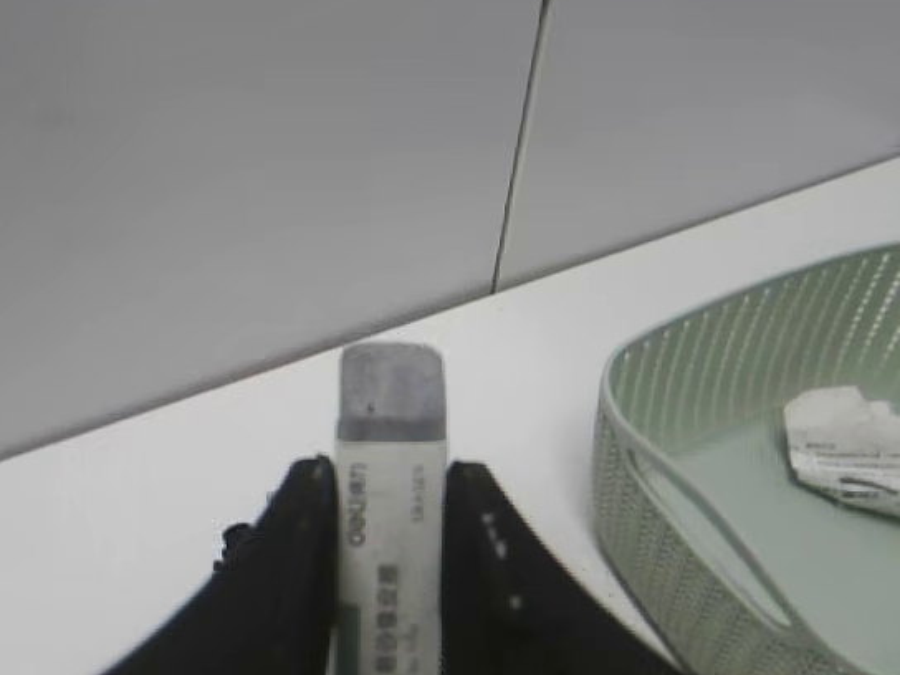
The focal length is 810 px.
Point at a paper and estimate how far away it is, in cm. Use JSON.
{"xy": [842, 447], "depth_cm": 33.8}
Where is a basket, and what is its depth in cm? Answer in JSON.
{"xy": [669, 515], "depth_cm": 26.4}
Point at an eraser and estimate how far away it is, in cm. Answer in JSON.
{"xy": [389, 430], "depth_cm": 10.5}
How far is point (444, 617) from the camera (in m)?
0.109
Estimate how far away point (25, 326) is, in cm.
33.5
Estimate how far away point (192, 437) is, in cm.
37.0
